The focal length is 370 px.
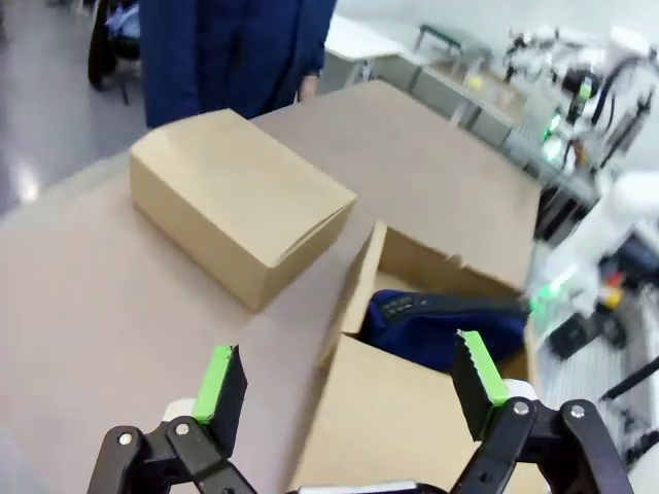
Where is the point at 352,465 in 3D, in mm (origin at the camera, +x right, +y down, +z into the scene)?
(19, 170, 265)

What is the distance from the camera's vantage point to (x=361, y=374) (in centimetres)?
31.9

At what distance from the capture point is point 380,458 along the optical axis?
0.27 metres

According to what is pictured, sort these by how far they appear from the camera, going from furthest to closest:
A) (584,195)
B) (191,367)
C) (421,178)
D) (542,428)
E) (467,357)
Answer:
1. (584,195)
2. (421,178)
3. (191,367)
4. (467,357)
5. (542,428)

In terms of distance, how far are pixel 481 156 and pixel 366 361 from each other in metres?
0.81

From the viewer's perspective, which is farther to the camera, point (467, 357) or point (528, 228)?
point (528, 228)

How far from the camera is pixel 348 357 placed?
12.85 inches

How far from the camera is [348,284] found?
1.503 feet

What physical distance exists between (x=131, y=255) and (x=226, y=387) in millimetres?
371

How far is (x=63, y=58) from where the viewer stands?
1944mm

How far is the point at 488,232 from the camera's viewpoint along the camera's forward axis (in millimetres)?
697

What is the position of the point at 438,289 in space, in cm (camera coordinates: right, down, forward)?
(15.8, 5.4, 52.4)

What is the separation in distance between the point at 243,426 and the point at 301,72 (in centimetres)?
72.9

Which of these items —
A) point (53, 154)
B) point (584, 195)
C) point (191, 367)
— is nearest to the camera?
point (191, 367)

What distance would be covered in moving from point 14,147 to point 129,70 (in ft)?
3.40

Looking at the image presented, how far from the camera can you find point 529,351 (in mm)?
402

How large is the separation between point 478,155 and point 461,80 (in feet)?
4.81

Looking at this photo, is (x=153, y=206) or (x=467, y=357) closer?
(x=467, y=357)

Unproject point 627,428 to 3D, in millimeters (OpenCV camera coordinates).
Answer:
(723, 427, 618)

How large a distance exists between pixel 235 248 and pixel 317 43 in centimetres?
60.0

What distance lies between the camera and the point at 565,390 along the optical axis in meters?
0.66

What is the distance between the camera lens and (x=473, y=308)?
375 millimetres

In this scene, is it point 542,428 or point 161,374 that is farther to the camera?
point 161,374
